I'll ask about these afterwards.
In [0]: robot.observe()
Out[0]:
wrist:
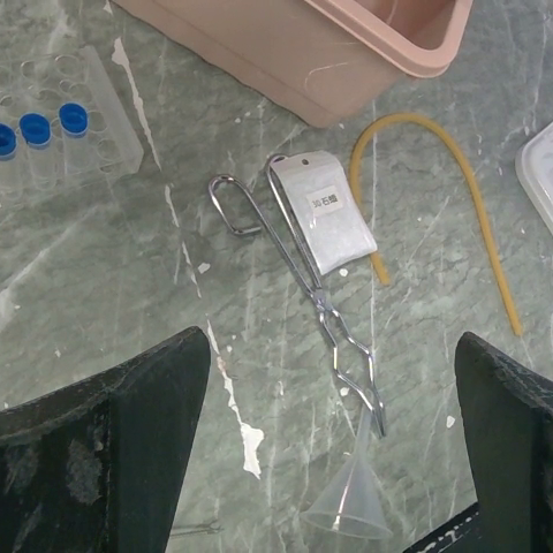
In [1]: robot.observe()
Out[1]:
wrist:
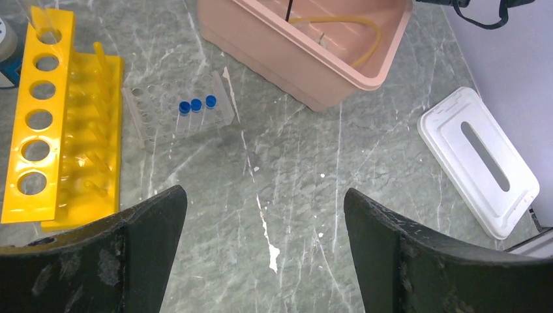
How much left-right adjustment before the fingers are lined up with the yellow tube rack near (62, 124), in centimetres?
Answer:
left 20.9 cm
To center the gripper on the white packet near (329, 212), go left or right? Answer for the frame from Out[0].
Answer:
left
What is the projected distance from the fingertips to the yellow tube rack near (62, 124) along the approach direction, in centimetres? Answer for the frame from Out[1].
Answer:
11.9 cm
